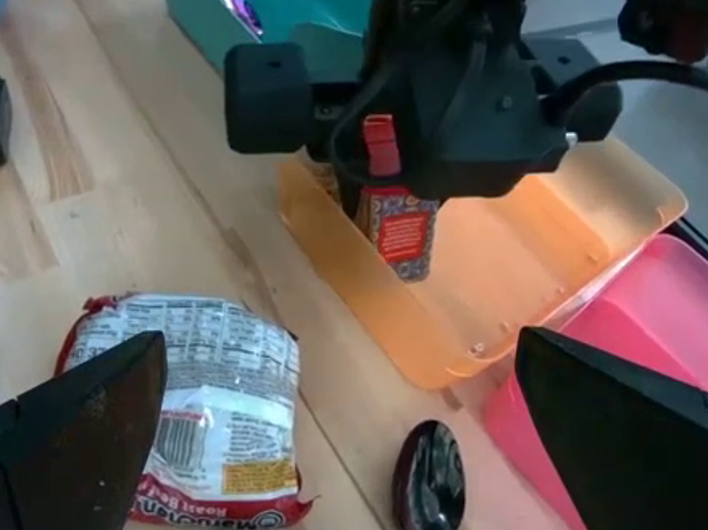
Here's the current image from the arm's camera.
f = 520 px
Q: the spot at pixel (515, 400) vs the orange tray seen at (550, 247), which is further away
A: The orange tray seen at (550, 247), I'd say.
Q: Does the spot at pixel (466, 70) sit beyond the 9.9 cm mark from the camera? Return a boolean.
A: true
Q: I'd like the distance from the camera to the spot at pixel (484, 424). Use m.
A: Somewhere near 0.327 m.
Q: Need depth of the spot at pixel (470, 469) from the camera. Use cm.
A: It's roughly 30.8 cm from the lens.
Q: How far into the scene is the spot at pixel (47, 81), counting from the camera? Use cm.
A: Somewhere near 37.6 cm.
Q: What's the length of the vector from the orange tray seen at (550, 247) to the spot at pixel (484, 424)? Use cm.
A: roughly 17.1 cm
